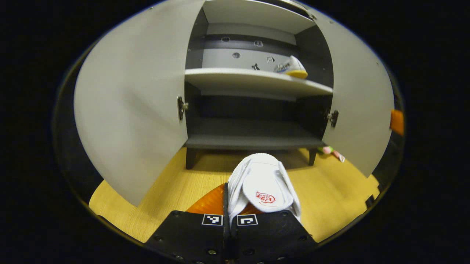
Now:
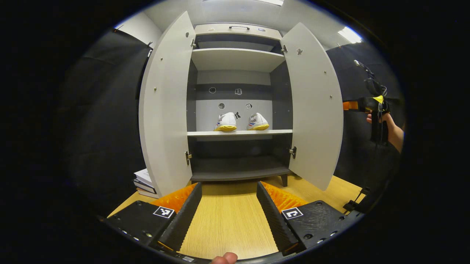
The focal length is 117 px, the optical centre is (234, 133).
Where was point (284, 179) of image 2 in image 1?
[311, 155]
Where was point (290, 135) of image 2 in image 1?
[329, 96]
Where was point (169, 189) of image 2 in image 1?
[131, 160]
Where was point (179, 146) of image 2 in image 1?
[167, 84]
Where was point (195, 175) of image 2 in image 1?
[192, 139]
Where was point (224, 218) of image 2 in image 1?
hidden
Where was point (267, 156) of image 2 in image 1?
[289, 123]
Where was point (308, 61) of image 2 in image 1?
out of view
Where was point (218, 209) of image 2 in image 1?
hidden
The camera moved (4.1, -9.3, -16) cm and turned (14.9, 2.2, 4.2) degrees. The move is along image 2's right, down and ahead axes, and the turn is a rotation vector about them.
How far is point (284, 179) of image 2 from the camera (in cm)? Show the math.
Match in image 1: (311, 155)
Lens distortion: too large to triangulate
Depth by eye ≈ 49.9 cm
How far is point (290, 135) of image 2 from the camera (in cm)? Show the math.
Match in image 1: (329, 96)
Lens distortion: too large to triangulate
Depth by eye ≈ 48.1 cm
